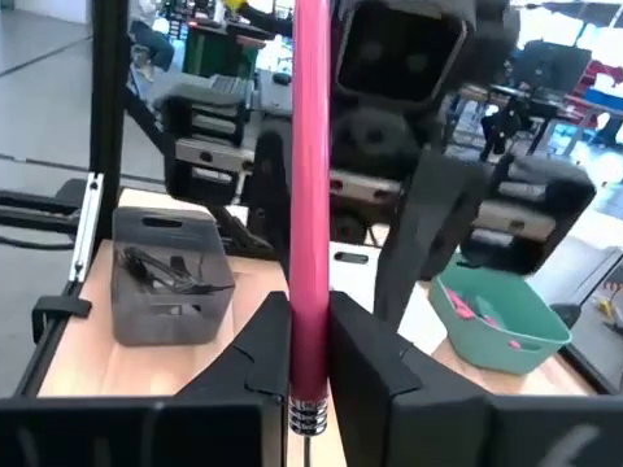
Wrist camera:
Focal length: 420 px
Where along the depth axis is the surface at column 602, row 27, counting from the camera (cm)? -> 483.5
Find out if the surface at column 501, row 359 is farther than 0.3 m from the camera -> yes
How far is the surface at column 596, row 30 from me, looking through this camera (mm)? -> 4843
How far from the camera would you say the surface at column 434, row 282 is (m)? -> 0.715
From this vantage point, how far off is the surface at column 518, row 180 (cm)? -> 18.7
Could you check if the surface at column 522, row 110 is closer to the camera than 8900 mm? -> yes
